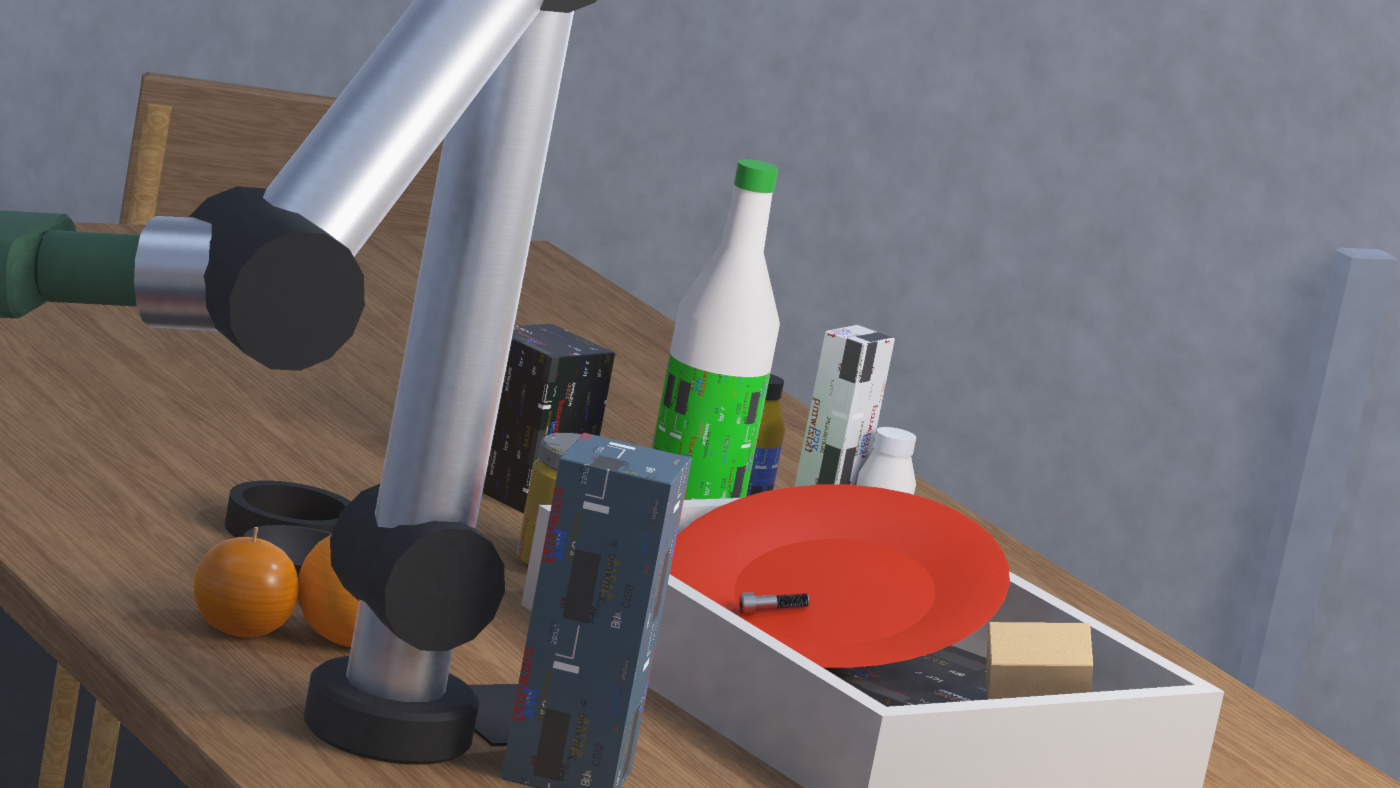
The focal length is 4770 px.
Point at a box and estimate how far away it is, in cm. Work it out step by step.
Pixel: (1038, 659)
Edges: (986, 661), (1092, 661)
Size in the image = 1092 − 986 = 106 px
Real size ≈ 7.1 cm
Depth = focal length × real size / size in the image = 4770 × 7.1 / 106 = 319.5 cm
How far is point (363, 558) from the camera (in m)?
3.023
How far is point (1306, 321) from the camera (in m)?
6.123
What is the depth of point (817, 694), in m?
3.116
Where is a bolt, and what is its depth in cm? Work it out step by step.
Pixel: (770, 602)
Edges: (739, 603), (808, 603)
Size in the image = 808 − 739 = 69 px
Real size ≈ 4.9 cm
Depth = focal length × real size / size in the image = 4770 × 4.9 / 69 = 338.7 cm
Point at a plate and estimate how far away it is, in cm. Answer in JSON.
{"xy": [850, 570], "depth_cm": 336.3}
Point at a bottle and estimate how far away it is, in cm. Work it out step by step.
Pixel: (724, 350)
Edges: (693, 499), (758, 161)
Size in the image = √((758 − 693)² + (499 − 161)²) = 344 px
Real size ≈ 25.5 cm
Depth = focal length × real size / size in the image = 4770 × 25.5 / 344 = 353.6 cm
